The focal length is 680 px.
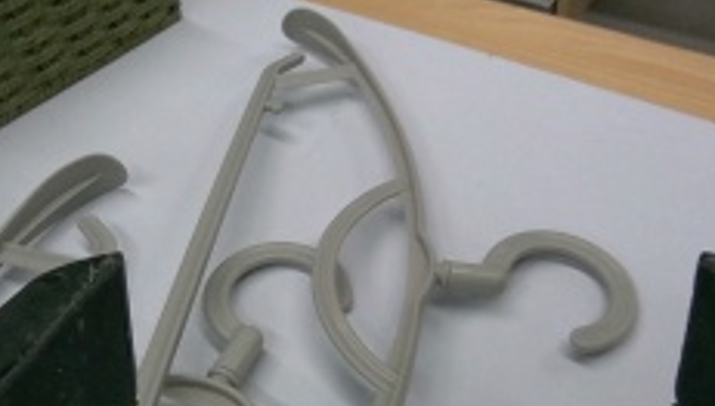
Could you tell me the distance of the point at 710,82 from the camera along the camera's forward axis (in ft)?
1.372

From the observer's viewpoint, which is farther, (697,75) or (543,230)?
(697,75)

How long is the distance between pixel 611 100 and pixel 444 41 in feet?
0.373

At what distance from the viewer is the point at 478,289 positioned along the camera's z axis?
284 mm

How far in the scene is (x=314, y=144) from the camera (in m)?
0.374

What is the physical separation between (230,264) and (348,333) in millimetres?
67

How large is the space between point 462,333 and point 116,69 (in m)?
0.303

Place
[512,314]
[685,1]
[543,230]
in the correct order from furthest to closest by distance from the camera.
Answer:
[685,1], [543,230], [512,314]

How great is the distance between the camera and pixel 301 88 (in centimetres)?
41.4

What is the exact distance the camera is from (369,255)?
311 mm

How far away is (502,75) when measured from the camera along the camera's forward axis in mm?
406

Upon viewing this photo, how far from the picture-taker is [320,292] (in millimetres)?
281

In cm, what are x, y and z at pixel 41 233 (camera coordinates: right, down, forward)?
(-15.8, 1.6, 33.3)

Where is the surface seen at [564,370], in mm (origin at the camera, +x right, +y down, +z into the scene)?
(81, 65, 259)

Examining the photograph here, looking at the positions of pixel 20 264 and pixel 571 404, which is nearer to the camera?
pixel 571 404

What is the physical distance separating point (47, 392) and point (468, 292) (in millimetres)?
230

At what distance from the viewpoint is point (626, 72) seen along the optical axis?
0.428 meters

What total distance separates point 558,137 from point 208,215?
0.186 meters

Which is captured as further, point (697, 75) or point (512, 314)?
point (697, 75)

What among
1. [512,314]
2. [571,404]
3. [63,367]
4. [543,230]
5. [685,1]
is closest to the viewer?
[63,367]

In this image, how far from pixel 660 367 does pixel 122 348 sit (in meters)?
0.227

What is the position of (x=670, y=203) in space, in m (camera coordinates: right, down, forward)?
(0.147, 0.000, 0.319)

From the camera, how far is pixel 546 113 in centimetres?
37.7
